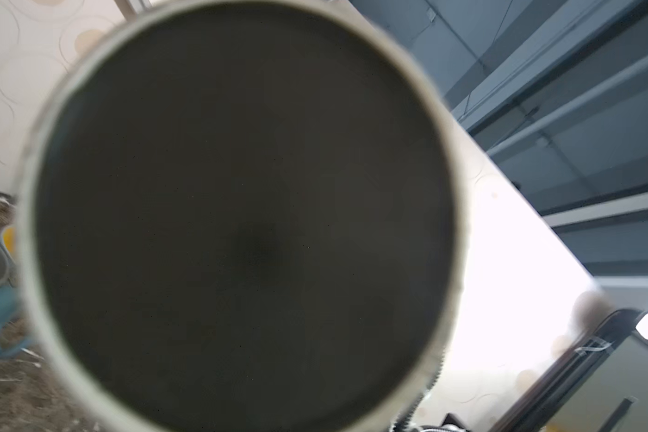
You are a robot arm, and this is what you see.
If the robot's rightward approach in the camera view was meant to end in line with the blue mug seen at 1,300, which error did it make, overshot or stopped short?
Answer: Overshot.
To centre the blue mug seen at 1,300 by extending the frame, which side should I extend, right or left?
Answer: Left.
